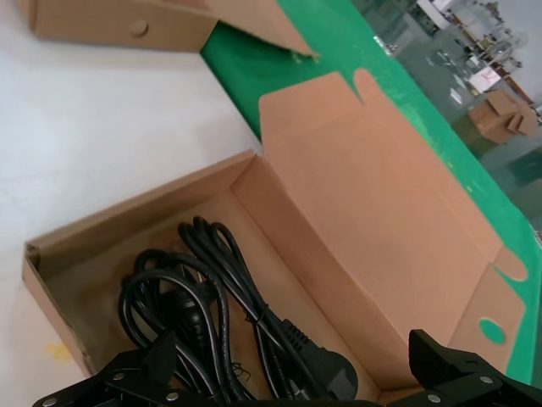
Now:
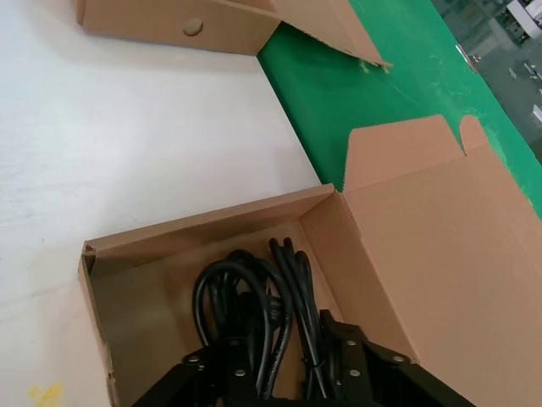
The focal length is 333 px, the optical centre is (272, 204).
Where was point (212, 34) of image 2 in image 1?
[158, 35]
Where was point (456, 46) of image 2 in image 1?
[375, 37]
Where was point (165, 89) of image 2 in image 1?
[121, 86]
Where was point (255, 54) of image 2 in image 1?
[198, 51]
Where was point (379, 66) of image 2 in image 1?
[309, 56]
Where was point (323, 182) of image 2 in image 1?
hidden
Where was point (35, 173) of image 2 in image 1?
[15, 165]
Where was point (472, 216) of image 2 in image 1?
[398, 172]
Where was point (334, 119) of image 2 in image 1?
hidden
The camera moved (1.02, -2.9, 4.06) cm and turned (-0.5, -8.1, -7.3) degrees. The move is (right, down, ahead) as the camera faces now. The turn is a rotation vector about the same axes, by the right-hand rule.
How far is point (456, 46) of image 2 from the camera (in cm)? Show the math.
In image 1: (375, 37)
Lens distortion: small
Without the rotation = (375, 37) rotated by (0.5, 8.1, 7.3) degrees = (452, 41)
Parallax in y = 41 - 46 = -5 px, too small to triangulate
Depth by eye ≈ 69.0 cm
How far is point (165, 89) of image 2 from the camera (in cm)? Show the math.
In image 1: (121, 86)
Lens distortion: small
Without the rotation = (121, 86) rotated by (0.5, 8.1, 7.3) degrees = (189, 74)
Parallax in x = 189 - 165 = 24 px
Pixels from centre = 189 - 272 = -83 px
Depth = (focal length · move right - pixels from centre · move ahead) / parallax = (333 · 1.02 - (-83) · 4.06) / 24 = (339.66 - (-336.98)) / 24 = 676.64 / 24 = 28.2 cm
